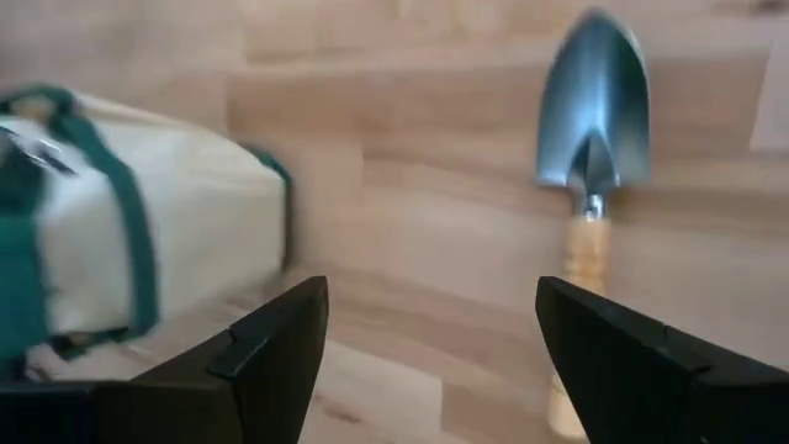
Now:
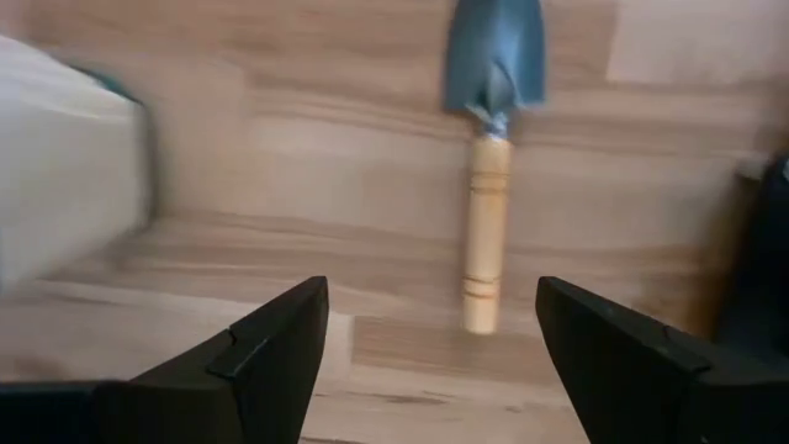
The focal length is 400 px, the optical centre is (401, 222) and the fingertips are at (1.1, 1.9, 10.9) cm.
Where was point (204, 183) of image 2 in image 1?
[325, 240]
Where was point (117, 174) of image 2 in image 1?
[258, 232]
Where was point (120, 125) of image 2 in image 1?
[266, 190]
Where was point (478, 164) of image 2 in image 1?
[573, 244]
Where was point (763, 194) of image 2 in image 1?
out of view
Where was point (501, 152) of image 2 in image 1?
[593, 232]
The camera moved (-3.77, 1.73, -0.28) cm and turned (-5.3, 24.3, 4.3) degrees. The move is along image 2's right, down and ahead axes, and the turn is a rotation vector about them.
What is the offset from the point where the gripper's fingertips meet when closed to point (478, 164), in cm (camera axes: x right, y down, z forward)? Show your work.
Match in image 1: (573, 244)
Lens distortion: small
Without the rotation = (573, 244) rotated by (5.3, -24.3, -4.3) degrees = (394, 200)
Parallax in x = 394 − 478 = -84 px
Pixels from centre = 394 − 401 = -7 px
Depth = (focal length × move right − pixels from centre × move ahead) ÷ parallax = (400 × (-3.77) − (-7) × (-0.28)) ÷ (-84) = (-1508 − 1.96) ÷ (-84) = -1509.96 ÷ (-84) = 18.0 cm
Right of the camera = (x − centre x) × depth ÷ focal length = (478 − 401) × 18.0 ÷ 400 = 3.5 cm
Down from the camera = (y − centre y) × depth ÷ focal length = (164 − 222) × 18.0 ÷ 400 = -2.6 cm
From the fingertips = (right, down, depth) − fingertips = (3.5, -2.6, 18.0) − (1.1, 1.9, 10.9) = (2.4, -4.5, 7.1) cm
Between the fingers? no
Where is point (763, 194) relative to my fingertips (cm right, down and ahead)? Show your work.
Match in image 1: out of view, so can't triangulate
Depth ≈ 17.4 cm
Right of the camera ≈ 16.0 cm
Down from the camera ≈ -1.2 cm
From the fingertips = (right, down, depth) − fingertips = (16.0, -1.2, 17.4) − (1.1, 1.9, 10.9) = (14.9, -3.1, 6.5) cm
Between the fingers? no
